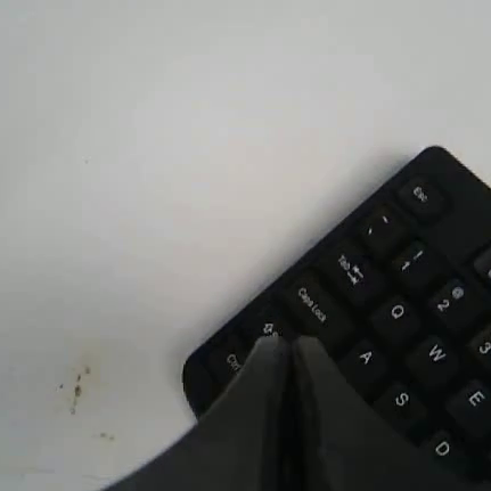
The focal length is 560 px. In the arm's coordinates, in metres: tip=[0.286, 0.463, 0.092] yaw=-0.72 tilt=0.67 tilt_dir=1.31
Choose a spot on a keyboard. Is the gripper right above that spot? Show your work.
Keyboard: pixel (473, 335)
Going straight down, the gripper lands at: (368, 399)
Offset right in the picture ≈ 0.038 m
Offset up in the picture ≈ 0.022 m
Picture right, in the arm's axes = (cos(yaw), sin(yaw)) = (cos(-0.72), sin(-0.72)) = (0.752, -0.659)
Picture up, in the arm's axes = (-sin(yaw), cos(yaw)) = (0.659, 0.752)
Move = offset right · picture right + offset up · picture up = 0.038 · (0.752, -0.659) + 0.022 · (0.659, 0.752) = (0.043, -0.008) m
New position = tip + move = (0.286, 0.463) + (0.043, -0.008) = (0.329, 0.455) m
Length of the move = √(0.043² + (-0.008)²) = 0.044 m
Lined up (within 0.02 m)? 0.044 ≥ 0.02, so no
